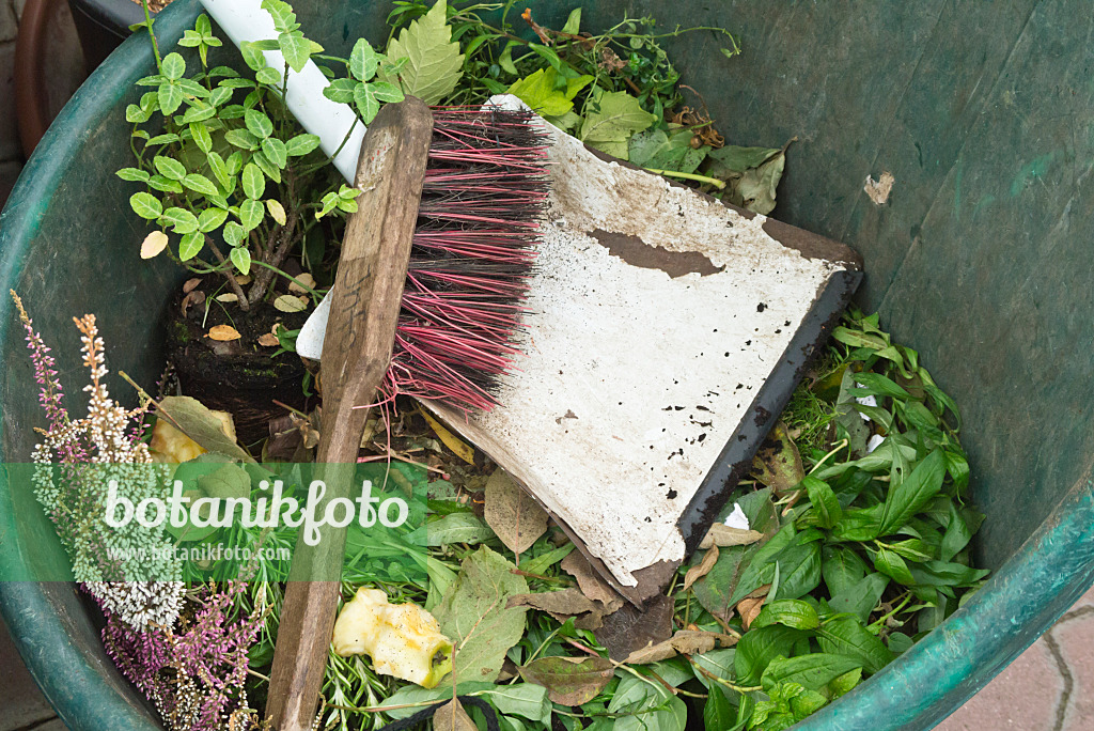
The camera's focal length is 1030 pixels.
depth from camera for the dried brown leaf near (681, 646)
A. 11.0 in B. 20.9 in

B

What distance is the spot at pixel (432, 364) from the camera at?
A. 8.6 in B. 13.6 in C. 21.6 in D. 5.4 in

C

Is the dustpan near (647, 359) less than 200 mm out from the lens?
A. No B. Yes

A

